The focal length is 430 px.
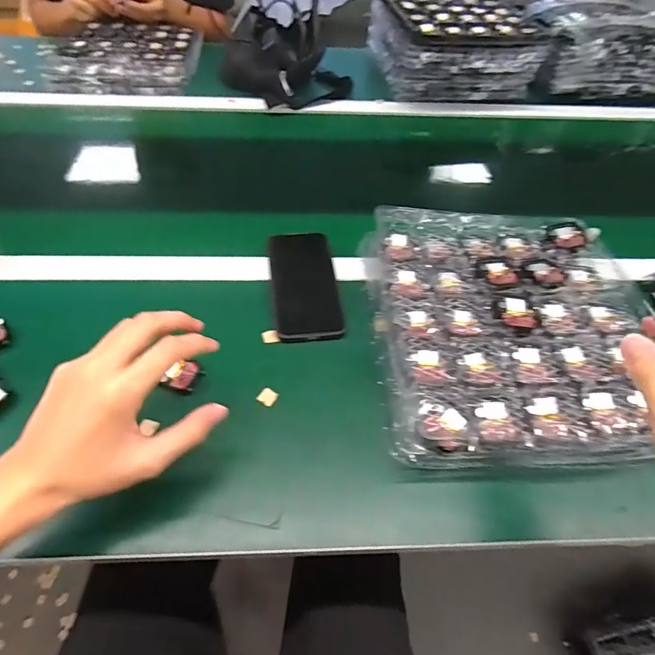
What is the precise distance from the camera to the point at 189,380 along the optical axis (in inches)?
16.68

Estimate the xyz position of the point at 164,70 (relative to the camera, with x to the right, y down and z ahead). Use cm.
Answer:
(-30.5, -48.1, 80.2)

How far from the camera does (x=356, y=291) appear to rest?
50.4cm

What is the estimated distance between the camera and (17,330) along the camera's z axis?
441 millimetres

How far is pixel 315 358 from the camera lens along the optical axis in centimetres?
46.0

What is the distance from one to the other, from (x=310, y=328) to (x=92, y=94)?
670 mm

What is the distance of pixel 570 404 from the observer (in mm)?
390

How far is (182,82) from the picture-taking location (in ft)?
2.674

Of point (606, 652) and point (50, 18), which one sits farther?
point (50, 18)

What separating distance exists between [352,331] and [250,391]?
0.129 m

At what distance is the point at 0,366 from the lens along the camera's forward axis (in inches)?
16.57

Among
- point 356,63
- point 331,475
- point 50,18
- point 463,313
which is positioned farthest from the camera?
point 50,18

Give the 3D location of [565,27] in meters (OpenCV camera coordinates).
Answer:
(0.450, -0.568, 0.841)

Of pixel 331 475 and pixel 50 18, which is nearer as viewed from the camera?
pixel 331 475

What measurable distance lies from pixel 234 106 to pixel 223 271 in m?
0.462

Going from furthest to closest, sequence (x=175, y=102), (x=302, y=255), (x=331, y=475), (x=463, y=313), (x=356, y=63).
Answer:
(x=356, y=63)
(x=175, y=102)
(x=302, y=255)
(x=463, y=313)
(x=331, y=475)

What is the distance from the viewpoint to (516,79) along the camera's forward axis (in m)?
0.855

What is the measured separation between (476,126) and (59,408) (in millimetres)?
960

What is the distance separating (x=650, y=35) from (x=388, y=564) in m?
1.024

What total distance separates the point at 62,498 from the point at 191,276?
0.942ft

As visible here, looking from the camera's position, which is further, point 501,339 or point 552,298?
point 552,298

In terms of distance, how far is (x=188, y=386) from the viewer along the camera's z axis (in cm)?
42.2

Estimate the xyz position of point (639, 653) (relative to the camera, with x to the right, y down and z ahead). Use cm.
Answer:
(61.3, 64.4, 86.9)
